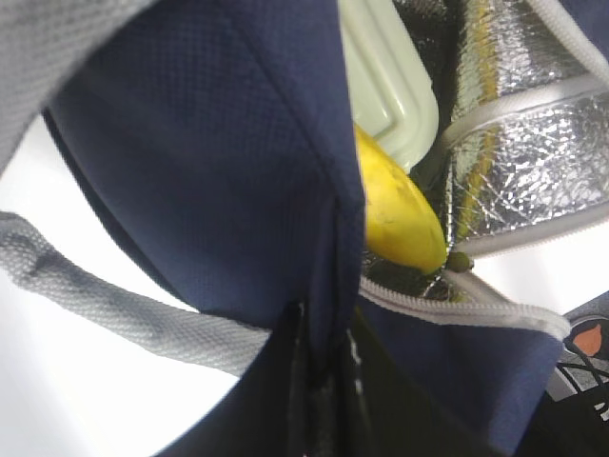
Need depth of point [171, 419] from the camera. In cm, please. around 34.1 centimeters
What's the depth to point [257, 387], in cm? around 7.9 centimeters
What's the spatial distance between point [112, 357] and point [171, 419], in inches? around 2.5 inches
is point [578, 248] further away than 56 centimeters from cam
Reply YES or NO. NO
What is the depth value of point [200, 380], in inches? around 13.4 inches
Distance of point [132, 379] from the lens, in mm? around 327 millimeters
